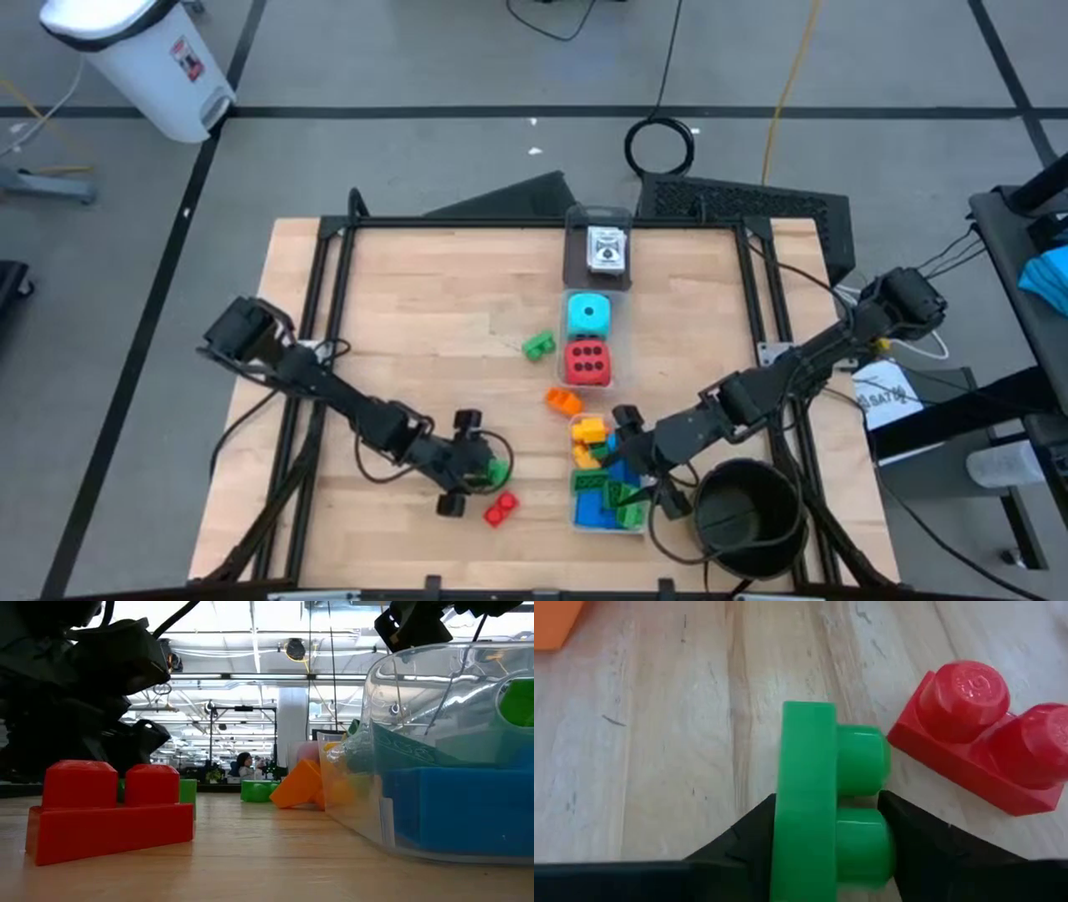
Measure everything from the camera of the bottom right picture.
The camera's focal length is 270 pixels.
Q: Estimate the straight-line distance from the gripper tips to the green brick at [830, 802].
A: 2.5 centimeters.
